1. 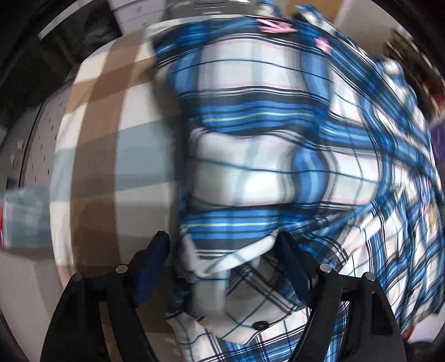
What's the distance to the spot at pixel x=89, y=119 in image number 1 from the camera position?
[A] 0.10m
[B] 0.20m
A
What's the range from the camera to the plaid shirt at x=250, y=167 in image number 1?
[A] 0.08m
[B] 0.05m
A
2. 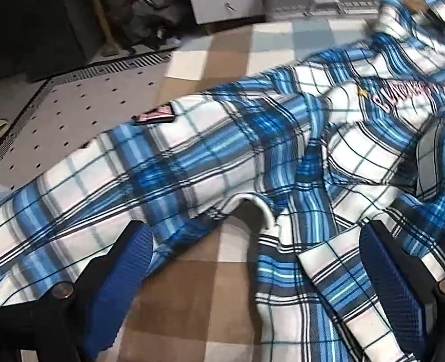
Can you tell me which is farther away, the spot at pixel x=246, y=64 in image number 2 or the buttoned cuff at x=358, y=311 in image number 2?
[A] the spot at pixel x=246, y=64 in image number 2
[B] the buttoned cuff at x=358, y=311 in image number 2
A
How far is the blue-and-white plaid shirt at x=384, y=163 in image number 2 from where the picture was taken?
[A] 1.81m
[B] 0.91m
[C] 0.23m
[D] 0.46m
C
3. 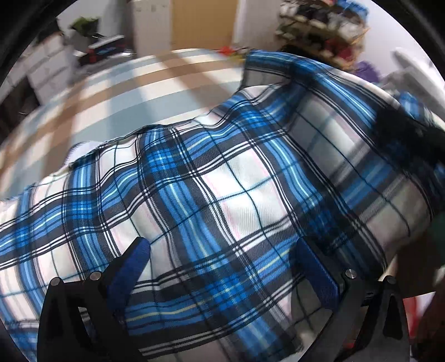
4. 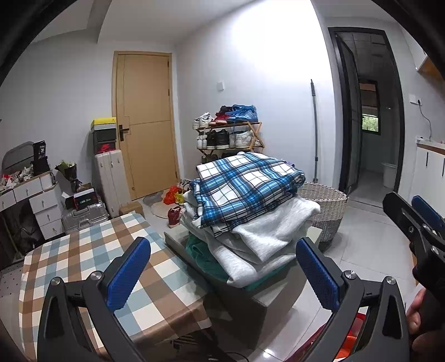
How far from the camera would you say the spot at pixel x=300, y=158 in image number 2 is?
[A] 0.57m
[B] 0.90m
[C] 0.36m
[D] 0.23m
D
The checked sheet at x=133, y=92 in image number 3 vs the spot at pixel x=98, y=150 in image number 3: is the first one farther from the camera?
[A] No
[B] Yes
B
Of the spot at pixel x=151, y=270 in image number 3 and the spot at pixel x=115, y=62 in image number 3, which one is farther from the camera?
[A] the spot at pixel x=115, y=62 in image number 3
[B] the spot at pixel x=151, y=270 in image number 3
A
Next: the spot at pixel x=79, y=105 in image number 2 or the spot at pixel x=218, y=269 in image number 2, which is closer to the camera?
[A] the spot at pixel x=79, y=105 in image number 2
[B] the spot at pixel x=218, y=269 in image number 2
B
